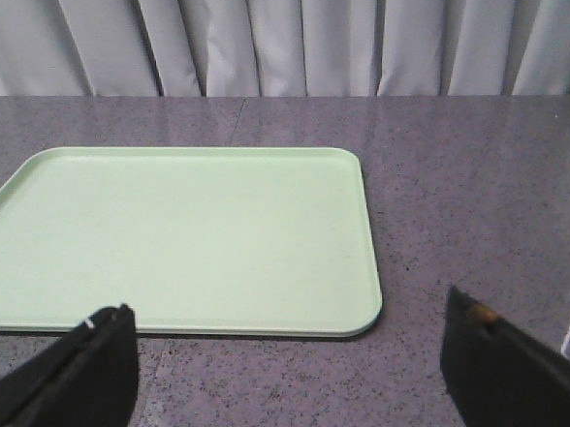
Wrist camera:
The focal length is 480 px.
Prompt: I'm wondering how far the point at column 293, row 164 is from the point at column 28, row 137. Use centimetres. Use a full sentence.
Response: The point at column 28, row 137 and the point at column 293, row 164 are 36 centimetres apart.

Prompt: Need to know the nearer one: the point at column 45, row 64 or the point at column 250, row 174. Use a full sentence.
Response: Weighing the point at column 45, row 64 against the point at column 250, row 174 for camera distance, the nearer is the point at column 250, row 174.

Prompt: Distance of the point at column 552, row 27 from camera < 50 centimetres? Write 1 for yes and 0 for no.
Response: 0

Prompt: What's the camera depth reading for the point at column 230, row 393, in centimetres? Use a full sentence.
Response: In camera coordinates, the point at column 230, row 393 has a depth of 32 centimetres.

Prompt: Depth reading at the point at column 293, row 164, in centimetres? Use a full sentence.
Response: The point at column 293, row 164 appears at a camera distance of 54 centimetres.

